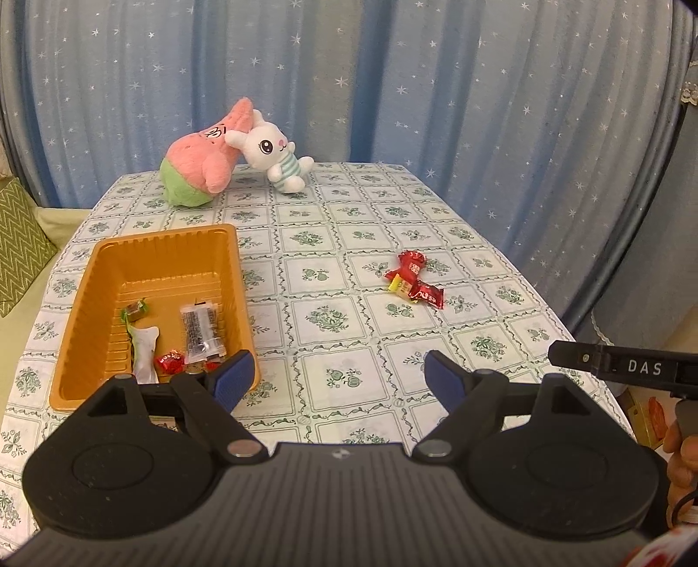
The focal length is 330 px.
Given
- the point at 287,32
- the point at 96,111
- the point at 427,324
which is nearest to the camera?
the point at 427,324

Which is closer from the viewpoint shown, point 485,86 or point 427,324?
point 427,324

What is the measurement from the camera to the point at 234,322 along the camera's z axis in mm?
324

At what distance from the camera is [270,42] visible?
698 millimetres

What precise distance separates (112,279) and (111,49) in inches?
33.07

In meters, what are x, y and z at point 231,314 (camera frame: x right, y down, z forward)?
(-0.118, 0.042, 0.341)

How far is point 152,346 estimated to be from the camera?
321 millimetres

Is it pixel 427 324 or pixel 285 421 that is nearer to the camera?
pixel 285 421

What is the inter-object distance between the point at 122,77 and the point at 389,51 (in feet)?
2.645

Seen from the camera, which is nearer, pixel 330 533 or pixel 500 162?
pixel 330 533

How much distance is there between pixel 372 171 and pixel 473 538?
854mm

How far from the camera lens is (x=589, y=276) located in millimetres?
1073

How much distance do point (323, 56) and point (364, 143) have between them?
0.296 m

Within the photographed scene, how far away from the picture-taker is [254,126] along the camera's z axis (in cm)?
59.8

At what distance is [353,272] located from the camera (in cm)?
48.6

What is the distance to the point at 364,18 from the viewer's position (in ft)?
2.027

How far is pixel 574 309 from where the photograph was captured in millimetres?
1172

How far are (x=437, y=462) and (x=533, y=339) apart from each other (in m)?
0.445

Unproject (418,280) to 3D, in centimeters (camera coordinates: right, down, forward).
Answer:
(11.2, 0.7, 46.0)

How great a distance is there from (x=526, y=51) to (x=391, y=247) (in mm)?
752

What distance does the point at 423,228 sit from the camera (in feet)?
2.007

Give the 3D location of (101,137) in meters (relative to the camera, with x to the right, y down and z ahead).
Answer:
(-0.821, -0.479, 0.823)

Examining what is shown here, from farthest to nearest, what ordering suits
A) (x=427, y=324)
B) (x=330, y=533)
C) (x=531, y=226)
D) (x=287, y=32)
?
(x=531, y=226), (x=287, y=32), (x=427, y=324), (x=330, y=533)
